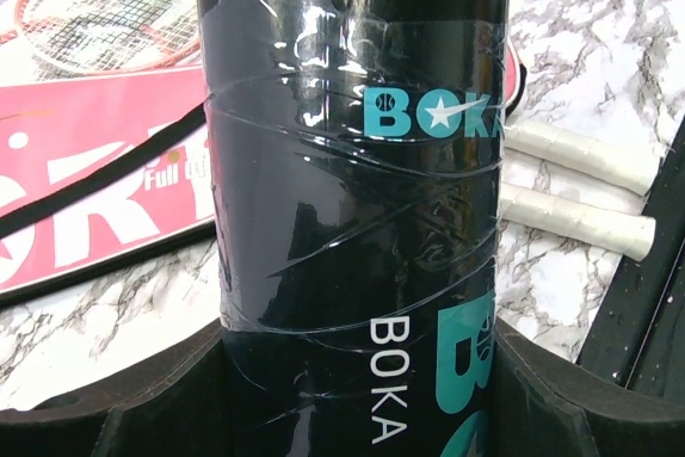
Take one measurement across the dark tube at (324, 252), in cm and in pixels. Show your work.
Actual span: about 5.7 cm
Edge pixels: (220, 252), (495, 252)
Span in pixels = 495 - 220 = 275 px
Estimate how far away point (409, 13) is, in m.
0.073
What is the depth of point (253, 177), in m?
0.083
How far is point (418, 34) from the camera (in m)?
0.074
